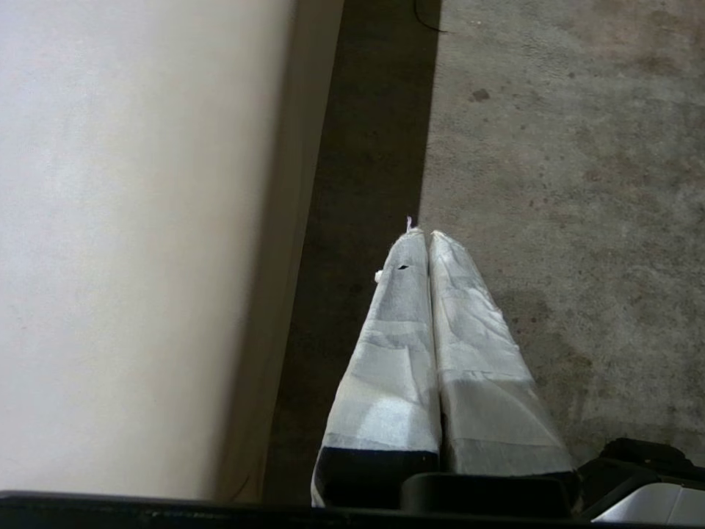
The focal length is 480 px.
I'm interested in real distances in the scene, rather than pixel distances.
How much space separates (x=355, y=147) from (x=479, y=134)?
17.6 centimetres

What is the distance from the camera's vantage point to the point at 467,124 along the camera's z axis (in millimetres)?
670

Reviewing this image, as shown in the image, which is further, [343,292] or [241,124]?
[343,292]

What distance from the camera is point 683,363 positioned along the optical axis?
609mm

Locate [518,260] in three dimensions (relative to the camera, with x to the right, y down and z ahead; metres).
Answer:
(0.227, -0.005, 0.636)

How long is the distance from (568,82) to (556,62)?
36 millimetres

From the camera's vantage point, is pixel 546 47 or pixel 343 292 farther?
pixel 546 47

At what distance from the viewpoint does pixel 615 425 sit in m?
0.599

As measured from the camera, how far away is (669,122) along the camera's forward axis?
665 millimetres

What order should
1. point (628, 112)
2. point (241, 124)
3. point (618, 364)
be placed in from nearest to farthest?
1. point (241, 124)
2. point (618, 364)
3. point (628, 112)

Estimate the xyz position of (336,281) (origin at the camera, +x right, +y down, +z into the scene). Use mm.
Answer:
(-20, 24, 635)

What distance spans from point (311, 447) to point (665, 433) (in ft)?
1.527

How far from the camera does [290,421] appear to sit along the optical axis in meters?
0.607

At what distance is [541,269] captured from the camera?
24.94 inches

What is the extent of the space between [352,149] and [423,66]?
0.163 metres

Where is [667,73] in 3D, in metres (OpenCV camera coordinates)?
(0.467, -0.284, 0.677)

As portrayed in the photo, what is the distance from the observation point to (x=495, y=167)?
0.658 metres

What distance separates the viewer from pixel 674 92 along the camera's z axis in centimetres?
67.2

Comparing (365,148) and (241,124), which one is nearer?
(241,124)

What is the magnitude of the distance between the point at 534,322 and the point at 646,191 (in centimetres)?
25.3

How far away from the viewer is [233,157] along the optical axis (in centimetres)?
32.2

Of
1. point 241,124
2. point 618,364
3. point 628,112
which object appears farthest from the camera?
point 628,112

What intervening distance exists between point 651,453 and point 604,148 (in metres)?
0.409
